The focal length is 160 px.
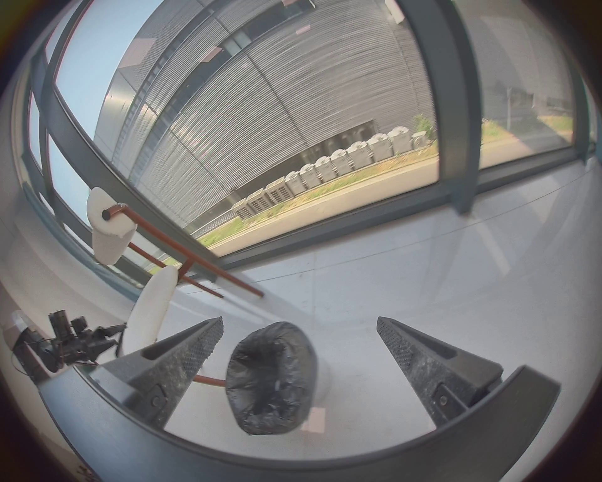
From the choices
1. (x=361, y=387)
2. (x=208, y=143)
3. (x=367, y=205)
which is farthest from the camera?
(x=367, y=205)

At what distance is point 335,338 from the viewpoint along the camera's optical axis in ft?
1.621

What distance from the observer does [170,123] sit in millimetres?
458

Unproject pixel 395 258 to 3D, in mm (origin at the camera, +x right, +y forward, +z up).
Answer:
(354, 548, -62)

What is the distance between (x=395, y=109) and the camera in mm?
397

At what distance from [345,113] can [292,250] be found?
65.3cm

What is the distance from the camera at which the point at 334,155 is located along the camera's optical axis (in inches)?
22.32

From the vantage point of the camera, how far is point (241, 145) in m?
0.557

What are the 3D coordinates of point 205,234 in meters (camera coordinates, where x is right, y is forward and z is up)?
(-0.633, 1.001, 0.047)

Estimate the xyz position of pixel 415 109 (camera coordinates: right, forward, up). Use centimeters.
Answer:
(38.7, 37.7, 44.1)

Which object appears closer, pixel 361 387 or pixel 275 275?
pixel 361 387

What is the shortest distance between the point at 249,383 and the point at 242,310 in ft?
1.532

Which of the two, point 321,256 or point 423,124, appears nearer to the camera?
point 423,124

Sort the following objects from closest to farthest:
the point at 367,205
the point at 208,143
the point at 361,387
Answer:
the point at 361,387, the point at 208,143, the point at 367,205

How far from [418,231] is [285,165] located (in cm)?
58.8

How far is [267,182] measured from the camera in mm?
688

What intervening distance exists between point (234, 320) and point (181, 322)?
0.655 meters

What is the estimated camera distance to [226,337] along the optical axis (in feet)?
2.371

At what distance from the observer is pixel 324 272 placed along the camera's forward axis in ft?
2.231

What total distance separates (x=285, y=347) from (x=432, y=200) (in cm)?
73.1

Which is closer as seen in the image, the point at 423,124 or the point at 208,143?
the point at 423,124

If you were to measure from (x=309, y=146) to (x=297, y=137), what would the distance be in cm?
5.5

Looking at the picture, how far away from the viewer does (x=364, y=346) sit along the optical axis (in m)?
0.432
